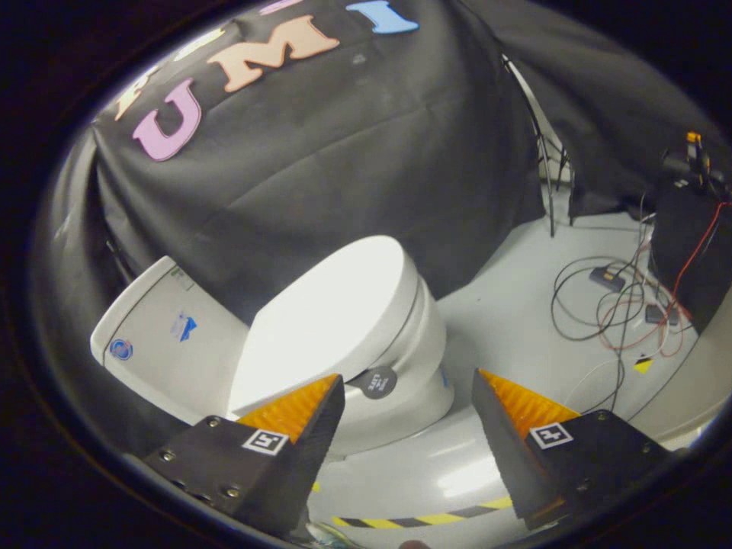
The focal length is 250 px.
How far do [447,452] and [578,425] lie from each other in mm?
384

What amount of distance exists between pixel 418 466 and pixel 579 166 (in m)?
0.906

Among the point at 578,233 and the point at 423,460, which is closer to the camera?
the point at 423,460

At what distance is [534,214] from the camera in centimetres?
59.0

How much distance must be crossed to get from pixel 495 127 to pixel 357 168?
0.329 m

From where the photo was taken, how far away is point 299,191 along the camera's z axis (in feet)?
1.404

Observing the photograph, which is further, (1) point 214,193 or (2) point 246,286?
(2) point 246,286

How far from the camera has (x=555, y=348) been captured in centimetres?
34.9

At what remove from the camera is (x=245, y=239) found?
463 millimetres

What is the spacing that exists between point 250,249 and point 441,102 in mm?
506

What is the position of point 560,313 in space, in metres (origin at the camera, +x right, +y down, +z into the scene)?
(0.396, 0.091, 0.397)

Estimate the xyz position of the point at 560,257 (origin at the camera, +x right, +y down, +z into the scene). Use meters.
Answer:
(0.506, -0.059, 0.511)

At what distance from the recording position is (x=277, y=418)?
0.290 ft

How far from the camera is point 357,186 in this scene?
435 millimetres

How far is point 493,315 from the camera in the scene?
0.514m

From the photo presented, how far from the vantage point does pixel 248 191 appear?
412 millimetres

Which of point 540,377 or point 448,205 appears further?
point 448,205
